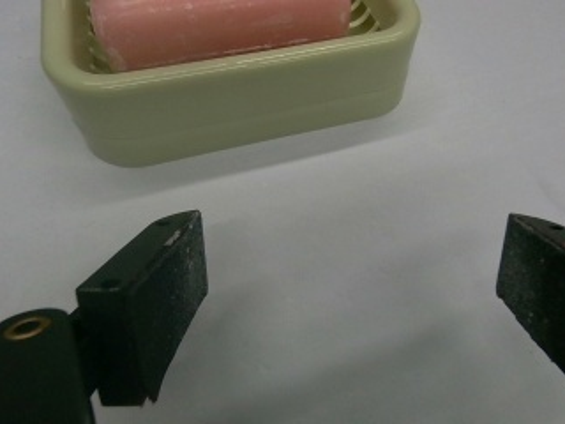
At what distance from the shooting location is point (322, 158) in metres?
0.14

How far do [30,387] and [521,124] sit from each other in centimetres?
17.0

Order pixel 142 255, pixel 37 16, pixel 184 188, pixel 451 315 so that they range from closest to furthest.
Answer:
pixel 142 255, pixel 451 315, pixel 184 188, pixel 37 16

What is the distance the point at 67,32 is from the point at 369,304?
0.408 ft

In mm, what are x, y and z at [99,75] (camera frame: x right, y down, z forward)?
(-51, -39, 112)

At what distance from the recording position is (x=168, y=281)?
0.08 m

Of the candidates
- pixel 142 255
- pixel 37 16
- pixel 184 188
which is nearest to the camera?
pixel 142 255

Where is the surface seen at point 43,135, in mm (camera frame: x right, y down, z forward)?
(-85, -28, 144)

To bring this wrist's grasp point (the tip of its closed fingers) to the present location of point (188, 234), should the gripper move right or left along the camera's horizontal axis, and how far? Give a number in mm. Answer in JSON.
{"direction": "left", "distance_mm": 40}

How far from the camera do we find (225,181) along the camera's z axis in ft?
0.44

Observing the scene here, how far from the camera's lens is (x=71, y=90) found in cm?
11.3

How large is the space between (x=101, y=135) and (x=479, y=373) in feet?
0.44

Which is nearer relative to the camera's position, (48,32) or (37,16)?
(48,32)

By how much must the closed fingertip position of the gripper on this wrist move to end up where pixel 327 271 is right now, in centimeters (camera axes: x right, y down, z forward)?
(-0.5, 1.1, 0.5)

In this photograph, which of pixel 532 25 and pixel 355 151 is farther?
pixel 532 25

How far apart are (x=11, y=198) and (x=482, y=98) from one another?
179 mm

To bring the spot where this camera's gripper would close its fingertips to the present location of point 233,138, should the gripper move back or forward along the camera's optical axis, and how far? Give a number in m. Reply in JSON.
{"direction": "forward", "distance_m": 0.025}

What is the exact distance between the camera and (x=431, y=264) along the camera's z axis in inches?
4.65

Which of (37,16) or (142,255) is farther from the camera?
(37,16)

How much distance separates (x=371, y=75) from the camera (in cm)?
13.0

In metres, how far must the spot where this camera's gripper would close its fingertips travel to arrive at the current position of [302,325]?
0.03

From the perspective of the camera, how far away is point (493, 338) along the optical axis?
10.7cm

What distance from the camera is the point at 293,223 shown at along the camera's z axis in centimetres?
12.6

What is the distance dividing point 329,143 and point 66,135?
3.74 inches

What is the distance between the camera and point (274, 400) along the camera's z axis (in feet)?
0.33

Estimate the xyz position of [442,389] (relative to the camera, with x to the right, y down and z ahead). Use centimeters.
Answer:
(4.3, 4.8, 10.0)

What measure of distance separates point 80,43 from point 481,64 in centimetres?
15.8
